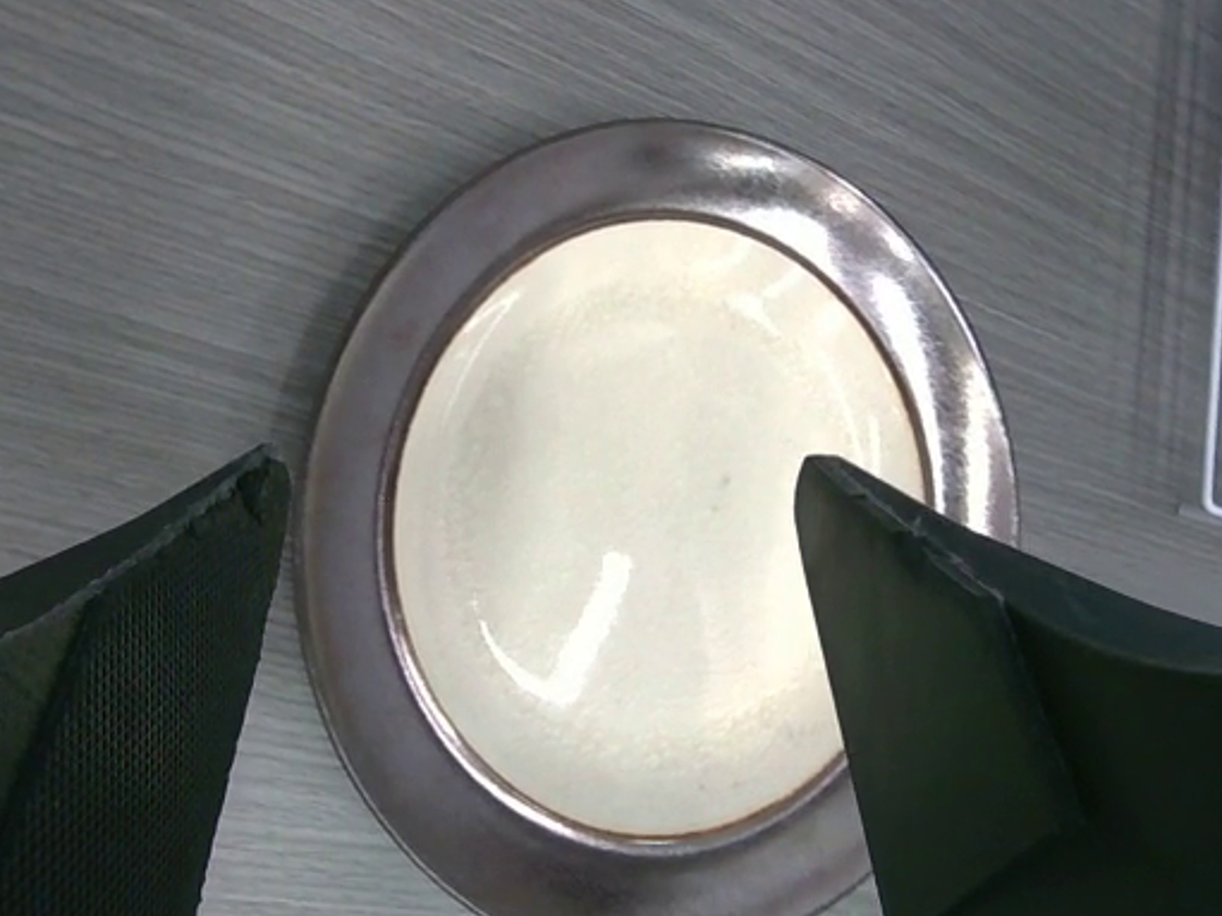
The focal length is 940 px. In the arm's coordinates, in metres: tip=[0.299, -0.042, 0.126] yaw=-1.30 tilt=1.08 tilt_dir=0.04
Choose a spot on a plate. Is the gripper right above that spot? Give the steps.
Plate: pixel (565, 663)
Going straight down, the gripper lands at: (408, 483)
Error right in the image ≈ 0.048 m
Error up in the image ≈ -0.048 m
Image right, in the arm's axes = (cos(yaw), sin(yaw)) = (cos(-1.30), sin(-1.30)) = (0.267, -0.964)
Image up, in the arm's axes = (-sin(yaw), cos(yaw)) = (0.964, 0.267)
Move = error right × image right + error up × image up = 0.048 × (0.267, -0.964) + (-0.048) × (0.964, 0.267) = (-0.033, -0.059) m
Target = tip + move = (0.299, -0.042) + (-0.033, -0.059) = (0.266, -0.101) m
Distance to move = √((-0.033)² + (-0.059)²) = 0.068 m
Lined up (within 0.02 m)? 0.068 ≥ 0.02, so no
